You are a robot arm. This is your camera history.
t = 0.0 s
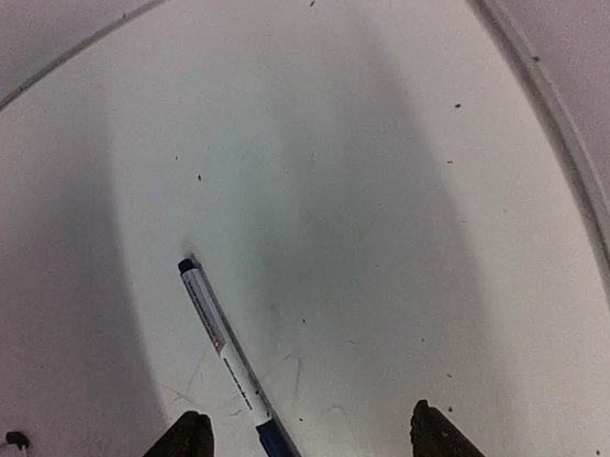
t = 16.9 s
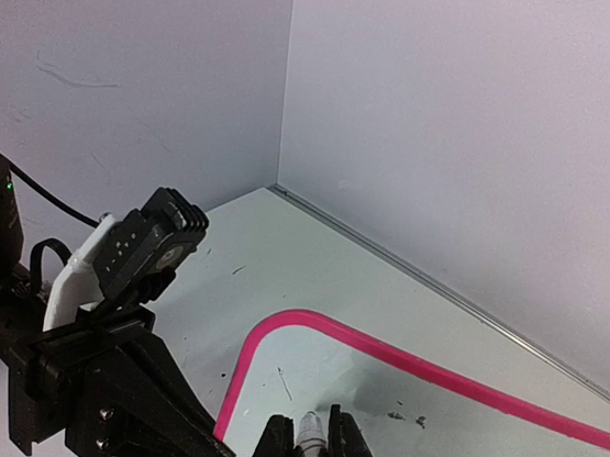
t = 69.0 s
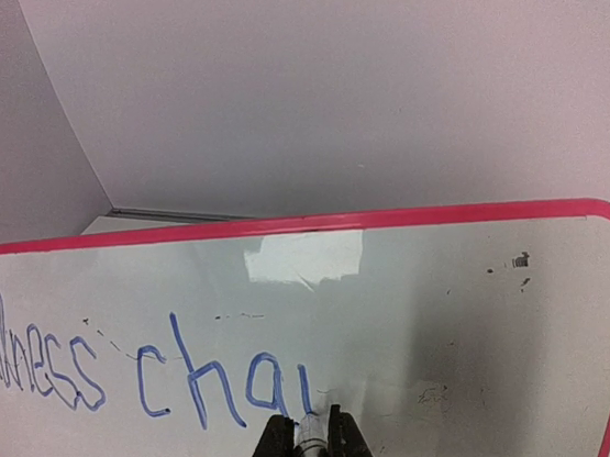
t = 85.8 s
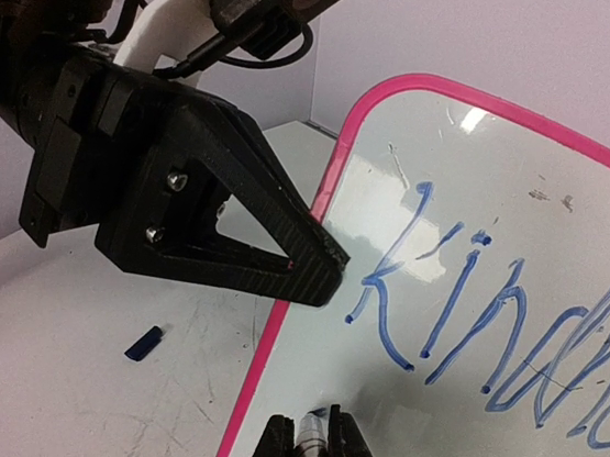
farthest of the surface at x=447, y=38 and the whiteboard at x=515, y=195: the surface at x=447, y=38
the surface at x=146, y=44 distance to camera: 12.4 cm
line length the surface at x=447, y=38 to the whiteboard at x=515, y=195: 48.6 cm
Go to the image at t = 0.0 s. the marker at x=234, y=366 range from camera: 19.9 cm
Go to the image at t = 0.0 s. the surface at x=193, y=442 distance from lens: 7.6 cm
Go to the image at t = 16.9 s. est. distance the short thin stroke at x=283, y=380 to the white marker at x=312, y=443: 7.7 cm
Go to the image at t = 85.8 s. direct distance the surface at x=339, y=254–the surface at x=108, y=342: 30.8 cm
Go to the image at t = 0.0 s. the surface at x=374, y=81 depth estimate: 21.8 cm
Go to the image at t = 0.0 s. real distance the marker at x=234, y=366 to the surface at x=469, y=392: 12.8 cm
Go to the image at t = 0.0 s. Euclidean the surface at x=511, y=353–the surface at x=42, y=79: 45.3 cm
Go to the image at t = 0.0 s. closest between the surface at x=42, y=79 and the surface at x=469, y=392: the surface at x=469, y=392
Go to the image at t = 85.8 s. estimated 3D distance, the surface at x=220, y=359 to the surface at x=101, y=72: 28.9 cm
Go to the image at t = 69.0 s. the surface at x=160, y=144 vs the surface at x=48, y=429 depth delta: 45.9 cm
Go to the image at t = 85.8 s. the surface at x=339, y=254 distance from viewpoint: 13.1 cm
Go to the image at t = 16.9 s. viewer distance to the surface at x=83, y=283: 15.9 cm
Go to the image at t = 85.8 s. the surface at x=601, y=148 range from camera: 9.4 cm
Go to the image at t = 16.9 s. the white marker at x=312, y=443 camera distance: 7.4 cm
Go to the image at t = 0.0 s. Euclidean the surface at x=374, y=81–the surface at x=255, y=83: 7.7 cm
